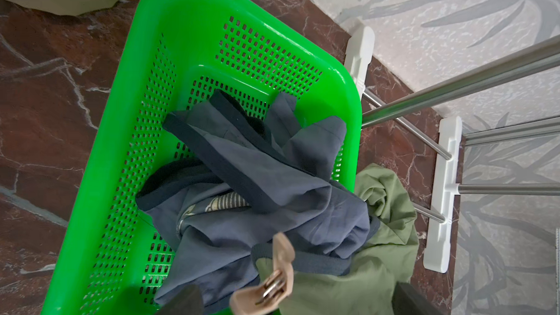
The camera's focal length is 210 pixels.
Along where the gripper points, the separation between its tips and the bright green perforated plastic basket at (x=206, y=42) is 9 inches.
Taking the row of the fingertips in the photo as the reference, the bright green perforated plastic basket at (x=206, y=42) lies above it.
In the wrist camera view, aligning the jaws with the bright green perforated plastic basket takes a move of 4 inches left and 4 inches up.
